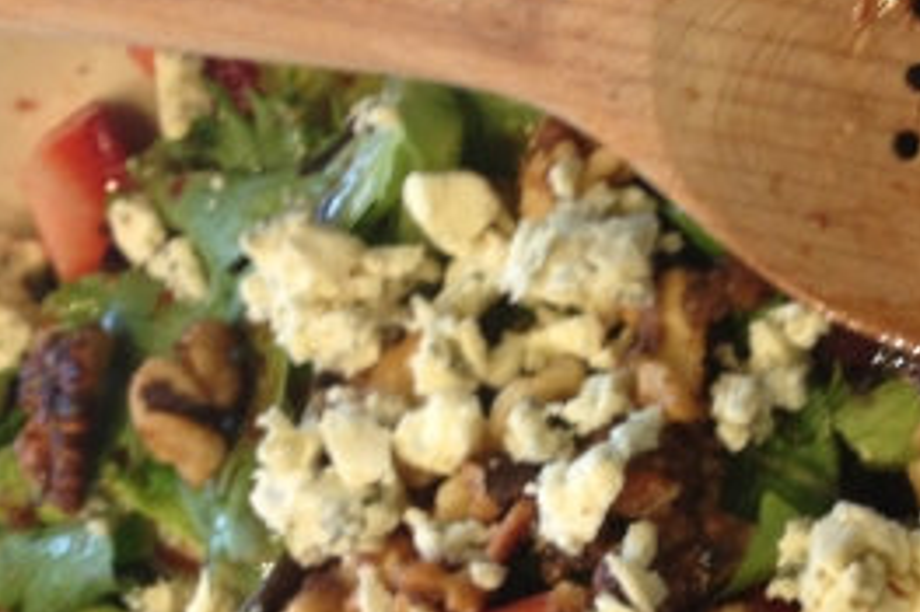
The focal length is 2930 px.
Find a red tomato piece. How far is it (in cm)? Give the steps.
Position in the image: (82, 183)
Edge pixels: (54, 271), (106, 106)
Size in pixels = √((106 − 54)² + (271 − 106)²) = 173 px
Physical size ≈ 2.1 cm
Distance = focal length × physical size ÷ size in pixels = 2930 × 2.1 ÷ 173 = 35.6 cm
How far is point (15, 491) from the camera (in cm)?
37.0
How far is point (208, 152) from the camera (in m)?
0.359
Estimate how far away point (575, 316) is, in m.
0.331
